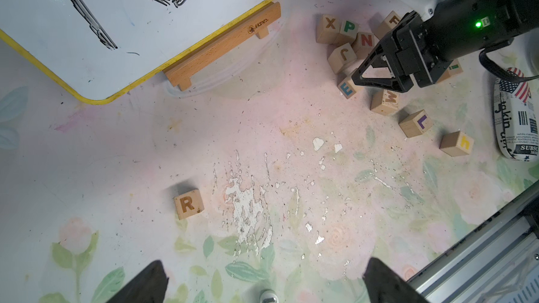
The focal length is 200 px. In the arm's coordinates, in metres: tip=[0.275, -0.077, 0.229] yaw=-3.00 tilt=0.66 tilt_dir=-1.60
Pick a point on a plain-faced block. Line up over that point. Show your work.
Plain-faced block: pixel (385, 99)
Where the gripper would land: (245, 208)
Error right in the image ≈ 0.224 m
Error up in the image ≈ 0.160 m
Image right, in the arm's axes = (cos(yaw), sin(yaw)) = (cos(-3.00), sin(-3.00)) = (-0.990, -0.141)
Image up, in the arm's axes = (-sin(yaw), cos(yaw)) = (0.141, -0.990)
Move = error right * image right + error up * image up = 0.224 * (-0.990, -0.141) + 0.160 * (0.141, -0.990) = (-0.199, -0.190) m
Target = tip + move = (0.275, -0.077) + (-0.199, -0.190) = (0.076, -0.267) m
Distance to move = sqrt((-0.199)^2 + (-0.190)^2) = 0.275 m
Lined up already (within 0.02 m)? 0.275 >= 0.02, so no
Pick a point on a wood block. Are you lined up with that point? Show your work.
Wood block: pixel (189, 202)
Where the gripper would land: (245, 208)
Error right in the image ≈ -0.076 m
Error up in the image ≈ 0.011 m
Image right, in the arm's axes = (cos(yaw), sin(yaw)) = (cos(-3.00), sin(-3.00)) = (-0.990, -0.141)
Image up, in the arm's axes = (-sin(yaw), cos(yaw)) = (0.141, -0.990)
Move = error right * image right + error up * image up = -0.076 * (-0.990, -0.141) + 0.011 * (0.141, -0.990) = (0.077, 0.000) m
Target = tip + move = (0.275, -0.077) + (0.077, 0.000) = (0.352, -0.077) m
Distance to move = sqrt(0.077^2 + 0.000^2) = 0.077 m
Lined up (within 0.02 m)? 0.077 >= 0.02, so no
